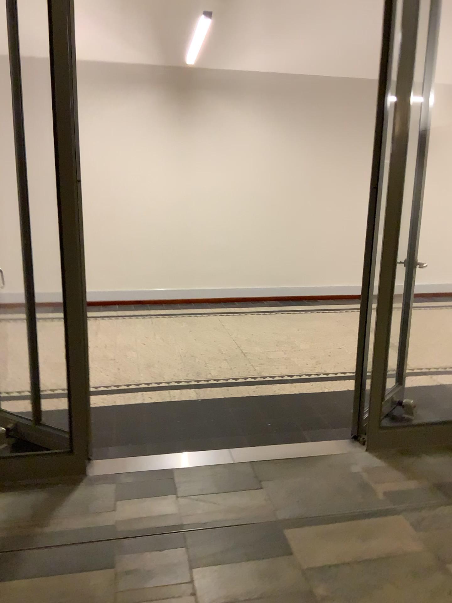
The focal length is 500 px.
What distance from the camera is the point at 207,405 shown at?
3598mm

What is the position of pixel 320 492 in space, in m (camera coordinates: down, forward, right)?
(1.03, 2.60, 0.49)

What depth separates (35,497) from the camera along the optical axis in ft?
8.11

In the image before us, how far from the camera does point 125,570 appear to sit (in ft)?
6.69

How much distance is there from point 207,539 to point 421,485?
1.23 metres

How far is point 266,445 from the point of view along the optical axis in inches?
120

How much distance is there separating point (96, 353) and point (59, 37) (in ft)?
8.91

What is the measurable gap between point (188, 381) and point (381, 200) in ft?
6.77

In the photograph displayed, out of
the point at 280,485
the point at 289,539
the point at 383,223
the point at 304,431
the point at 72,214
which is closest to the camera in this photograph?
the point at 289,539

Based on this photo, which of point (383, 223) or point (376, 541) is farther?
point (383, 223)

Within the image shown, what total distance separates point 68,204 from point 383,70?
181cm

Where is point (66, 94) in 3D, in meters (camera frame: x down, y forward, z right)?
(-0.96, 2.41, -0.77)

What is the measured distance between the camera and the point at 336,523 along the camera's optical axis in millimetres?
2371

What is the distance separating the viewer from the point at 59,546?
2.15m

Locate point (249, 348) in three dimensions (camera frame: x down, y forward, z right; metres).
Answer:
(0.51, 4.80, 0.23)

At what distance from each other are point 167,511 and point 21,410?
153cm

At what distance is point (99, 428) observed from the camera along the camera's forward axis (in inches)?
125

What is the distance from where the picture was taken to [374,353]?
2.92 m

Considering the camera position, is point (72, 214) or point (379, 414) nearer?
point (72, 214)

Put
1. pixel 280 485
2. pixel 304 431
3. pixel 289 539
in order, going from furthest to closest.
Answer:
pixel 304 431 > pixel 280 485 > pixel 289 539

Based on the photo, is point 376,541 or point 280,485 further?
point 280,485

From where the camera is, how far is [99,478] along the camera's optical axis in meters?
2.65

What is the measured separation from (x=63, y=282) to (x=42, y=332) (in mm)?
1153
